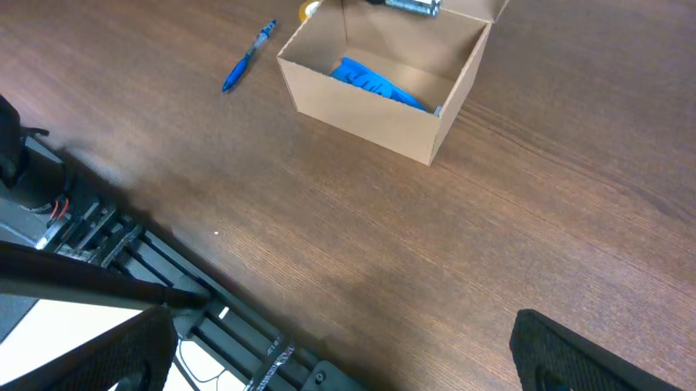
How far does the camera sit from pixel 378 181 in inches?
16.74

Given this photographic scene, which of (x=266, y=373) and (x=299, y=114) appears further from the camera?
(x=299, y=114)

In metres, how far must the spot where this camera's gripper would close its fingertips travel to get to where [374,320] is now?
0.289

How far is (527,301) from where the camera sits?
1.165 feet

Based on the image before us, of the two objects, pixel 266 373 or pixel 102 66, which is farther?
pixel 102 66

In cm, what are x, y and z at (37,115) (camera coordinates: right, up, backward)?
(-46.8, 12.0, -53.2)

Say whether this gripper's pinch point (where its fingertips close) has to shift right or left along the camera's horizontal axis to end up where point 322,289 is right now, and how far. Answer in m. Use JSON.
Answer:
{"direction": "left", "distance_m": 0.024}

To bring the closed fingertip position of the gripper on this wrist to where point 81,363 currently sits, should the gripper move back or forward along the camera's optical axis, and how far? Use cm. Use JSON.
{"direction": "back", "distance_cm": 3.2}

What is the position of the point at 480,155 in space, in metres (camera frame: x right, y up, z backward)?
(0.162, 0.046, -0.423)

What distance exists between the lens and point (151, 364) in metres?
0.083

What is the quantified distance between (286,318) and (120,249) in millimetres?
211

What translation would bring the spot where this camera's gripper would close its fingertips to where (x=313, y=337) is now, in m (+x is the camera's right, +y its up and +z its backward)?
(-0.032, -0.114, -0.271)

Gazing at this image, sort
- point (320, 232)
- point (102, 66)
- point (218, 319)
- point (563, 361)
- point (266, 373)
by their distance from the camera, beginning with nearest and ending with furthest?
point (563, 361) < point (266, 373) < point (218, 319) < point (320, 232) < point (102, 66)

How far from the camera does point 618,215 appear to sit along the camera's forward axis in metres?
0.377

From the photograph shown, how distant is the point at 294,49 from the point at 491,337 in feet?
1.232

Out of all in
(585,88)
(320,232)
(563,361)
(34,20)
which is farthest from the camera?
(34,20)

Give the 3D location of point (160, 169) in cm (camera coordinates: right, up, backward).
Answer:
(-24.6, 3.2, -46.9)

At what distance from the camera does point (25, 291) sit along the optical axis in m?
0.203

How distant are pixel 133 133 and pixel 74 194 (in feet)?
0.374

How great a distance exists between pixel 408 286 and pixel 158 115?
0.418 m

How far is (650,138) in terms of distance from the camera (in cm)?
40.6

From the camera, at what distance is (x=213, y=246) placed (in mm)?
418

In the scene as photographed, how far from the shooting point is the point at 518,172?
0.409 meters

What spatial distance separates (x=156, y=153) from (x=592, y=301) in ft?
1.792

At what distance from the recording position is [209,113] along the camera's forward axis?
49.6 centimetres

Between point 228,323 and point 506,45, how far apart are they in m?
0.497

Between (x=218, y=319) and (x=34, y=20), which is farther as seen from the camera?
(x=34, y=20)
